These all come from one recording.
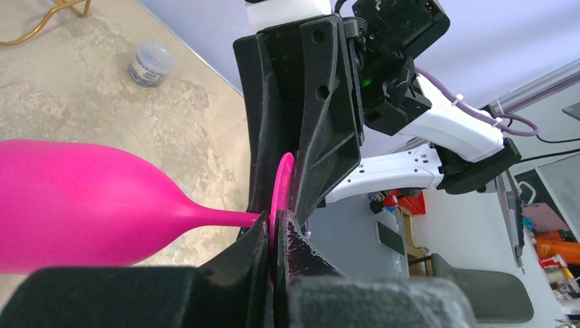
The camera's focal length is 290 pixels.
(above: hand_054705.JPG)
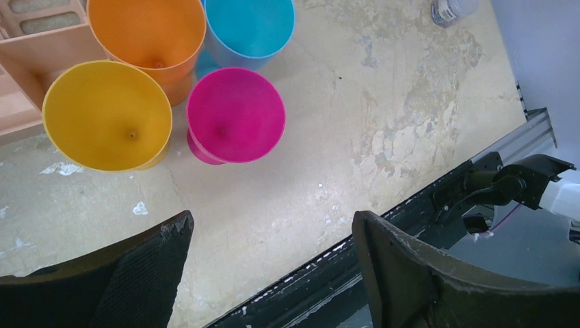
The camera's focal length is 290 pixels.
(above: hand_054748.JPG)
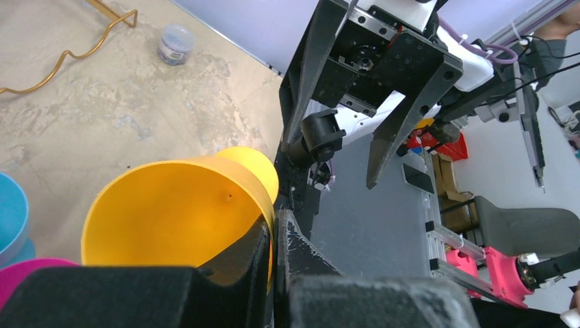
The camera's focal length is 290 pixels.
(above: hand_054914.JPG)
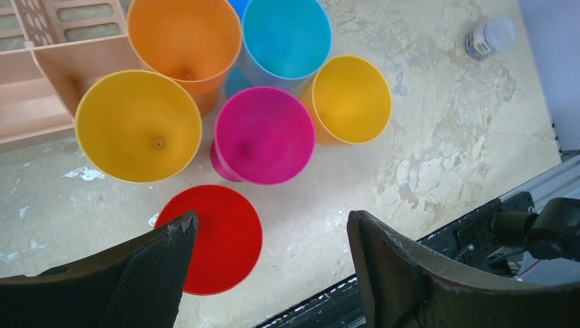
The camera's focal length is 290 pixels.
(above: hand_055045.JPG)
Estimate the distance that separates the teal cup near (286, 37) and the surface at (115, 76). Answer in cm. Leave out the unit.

17.5

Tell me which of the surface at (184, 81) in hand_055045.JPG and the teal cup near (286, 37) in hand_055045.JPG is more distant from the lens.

teal cup near (286, 37) in hand_055045.JPG

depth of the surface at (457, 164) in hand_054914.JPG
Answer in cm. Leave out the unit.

274.1

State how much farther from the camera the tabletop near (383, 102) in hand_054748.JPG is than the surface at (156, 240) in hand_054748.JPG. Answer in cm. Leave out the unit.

40.0

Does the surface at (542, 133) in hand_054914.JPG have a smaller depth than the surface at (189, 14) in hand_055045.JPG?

no

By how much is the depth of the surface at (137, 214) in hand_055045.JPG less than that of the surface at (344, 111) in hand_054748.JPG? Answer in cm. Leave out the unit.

12.5

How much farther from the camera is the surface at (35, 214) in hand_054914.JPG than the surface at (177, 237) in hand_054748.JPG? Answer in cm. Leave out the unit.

24.2

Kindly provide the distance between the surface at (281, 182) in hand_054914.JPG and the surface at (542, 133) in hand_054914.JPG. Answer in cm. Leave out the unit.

261.2

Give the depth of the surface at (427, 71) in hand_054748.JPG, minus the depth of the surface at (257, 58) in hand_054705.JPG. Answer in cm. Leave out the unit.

35.5

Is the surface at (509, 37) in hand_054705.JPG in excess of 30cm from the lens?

yes

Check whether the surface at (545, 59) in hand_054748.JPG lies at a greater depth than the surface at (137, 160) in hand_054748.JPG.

yes

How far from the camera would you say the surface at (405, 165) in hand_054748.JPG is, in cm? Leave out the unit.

52.3

